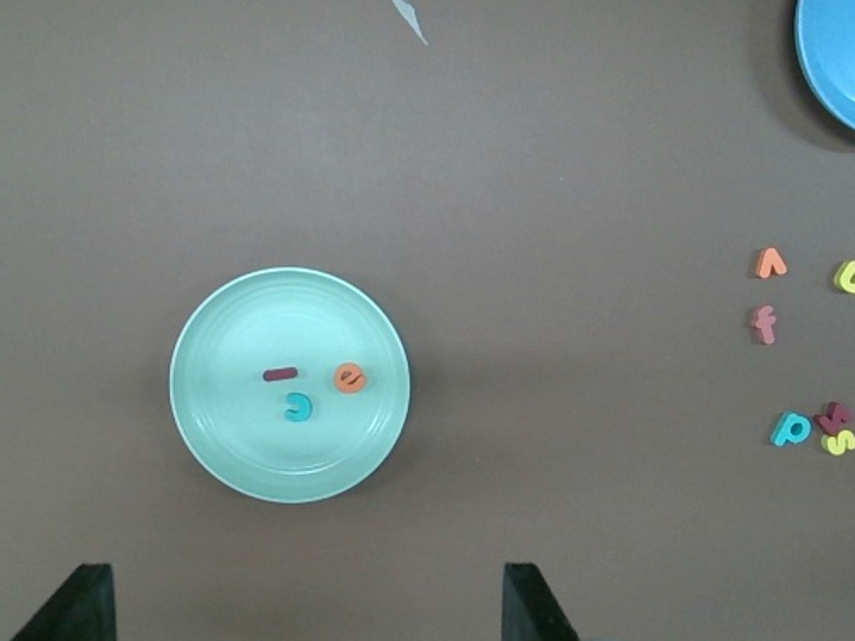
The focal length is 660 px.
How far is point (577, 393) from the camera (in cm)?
56.7
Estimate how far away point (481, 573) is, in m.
0.589
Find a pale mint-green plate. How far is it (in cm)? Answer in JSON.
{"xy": [303, 320], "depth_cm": 55.1}
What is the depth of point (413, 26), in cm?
52.6
